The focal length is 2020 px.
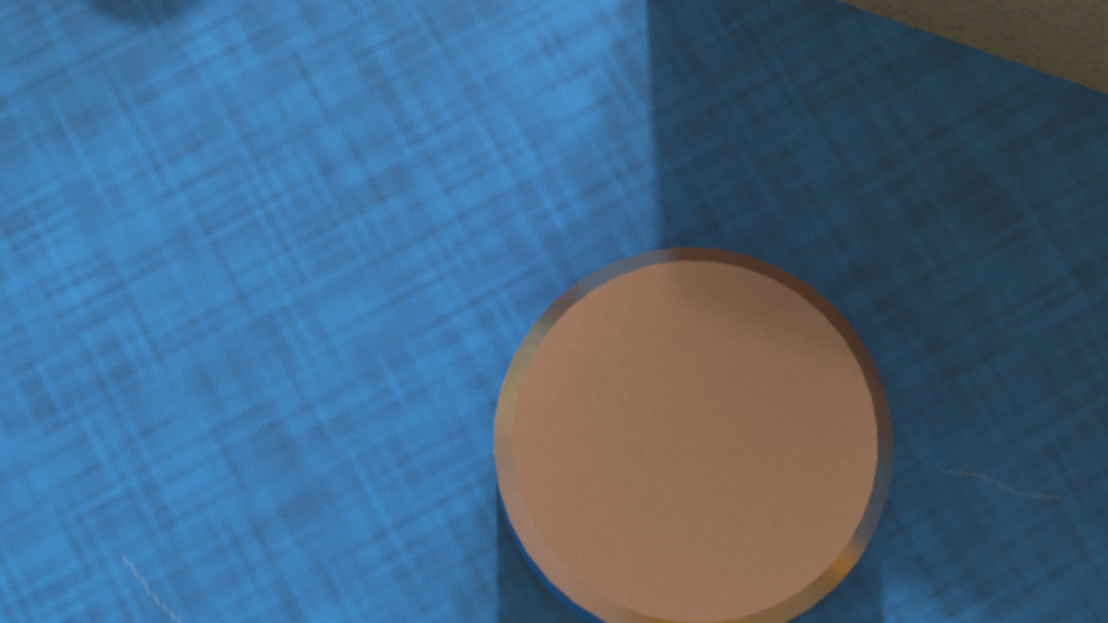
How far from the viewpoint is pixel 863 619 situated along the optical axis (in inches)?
17.79

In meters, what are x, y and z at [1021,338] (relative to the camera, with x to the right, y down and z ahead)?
(0.108, 0.006, 0.466)

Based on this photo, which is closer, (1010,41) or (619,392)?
(619,392)

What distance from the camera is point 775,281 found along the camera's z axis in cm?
43.2

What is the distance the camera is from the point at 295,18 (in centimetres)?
48.0

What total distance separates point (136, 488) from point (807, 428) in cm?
15.2

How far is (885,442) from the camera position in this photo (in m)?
0.43

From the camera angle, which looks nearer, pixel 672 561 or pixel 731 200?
pixel 672 561

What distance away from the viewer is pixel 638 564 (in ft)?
1.37

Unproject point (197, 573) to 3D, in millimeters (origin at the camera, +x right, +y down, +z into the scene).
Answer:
(-80, 59, 453)

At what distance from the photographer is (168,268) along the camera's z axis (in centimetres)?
46.7

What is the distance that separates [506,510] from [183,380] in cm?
8.8

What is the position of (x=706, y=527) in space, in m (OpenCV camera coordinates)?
(0.032, 0.045, 0.421)

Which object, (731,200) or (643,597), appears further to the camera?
(731,200)

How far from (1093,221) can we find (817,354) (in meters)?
0.09

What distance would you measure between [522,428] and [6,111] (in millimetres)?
150

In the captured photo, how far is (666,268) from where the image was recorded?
1.418 ft

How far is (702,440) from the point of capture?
1.393 feet

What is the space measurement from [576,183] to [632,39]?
0.125 feet

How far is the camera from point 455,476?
45.8cm
